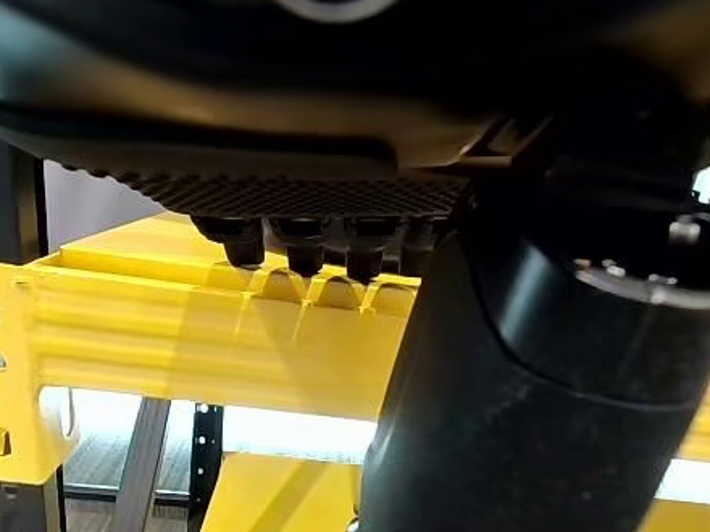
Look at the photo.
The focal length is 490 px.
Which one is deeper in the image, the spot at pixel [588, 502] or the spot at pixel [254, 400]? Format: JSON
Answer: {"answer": "spot at pixel [254, 400]"}
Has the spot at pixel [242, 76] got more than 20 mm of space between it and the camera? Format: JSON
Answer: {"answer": true}
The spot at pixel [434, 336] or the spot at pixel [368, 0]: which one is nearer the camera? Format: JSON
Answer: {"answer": "spot at pixel [368, 0]"}
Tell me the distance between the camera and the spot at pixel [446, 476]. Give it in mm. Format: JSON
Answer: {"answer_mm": 67}
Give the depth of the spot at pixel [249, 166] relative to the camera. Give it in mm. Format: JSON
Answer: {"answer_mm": 64}
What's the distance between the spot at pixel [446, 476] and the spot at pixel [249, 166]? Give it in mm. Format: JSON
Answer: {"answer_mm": 50}
